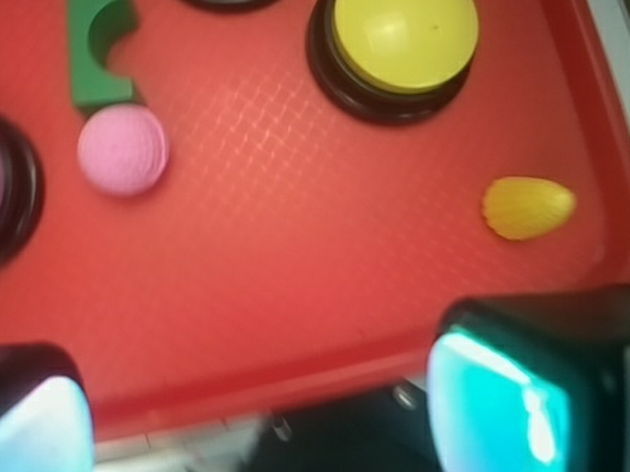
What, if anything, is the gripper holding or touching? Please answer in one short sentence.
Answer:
The gripper does not appear to be holding any object.
What is the distance between the camera and the red tray at (302, 267)? Write numbers in words.
Answer:
twenty-four centimetres
Say the depth of pixel (176, 455). Write numbers in words.
Answer:
twenty-three centimetres
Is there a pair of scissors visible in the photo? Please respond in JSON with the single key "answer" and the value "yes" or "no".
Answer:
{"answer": "no"}
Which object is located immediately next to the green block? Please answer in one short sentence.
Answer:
The pink ball is immediately next to the green block.
distance from camera to the small dimpled pink ball at (124, 150)? Write numbers in words.
Answer:
nineteen centimetres
In this picture, how far from the camera is the green block at (100, 40)? Write numbers in words.
Answer:
twenty-two centimetres
